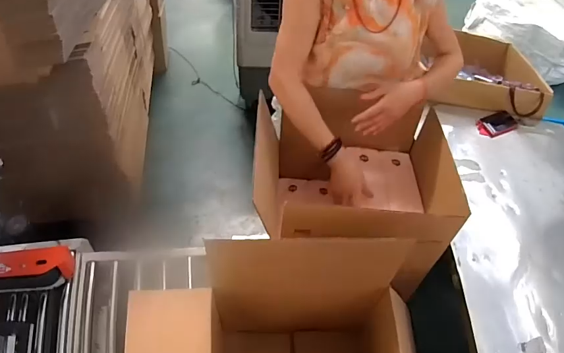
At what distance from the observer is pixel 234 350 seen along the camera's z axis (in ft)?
3.07

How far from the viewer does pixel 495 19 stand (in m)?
2.89

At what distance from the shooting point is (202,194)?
187.2 cm

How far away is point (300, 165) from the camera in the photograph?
1112mm

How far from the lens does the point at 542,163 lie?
114.8 cm

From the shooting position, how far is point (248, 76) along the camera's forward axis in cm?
224.1

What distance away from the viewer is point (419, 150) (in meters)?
1.02

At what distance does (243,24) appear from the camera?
1.87 m
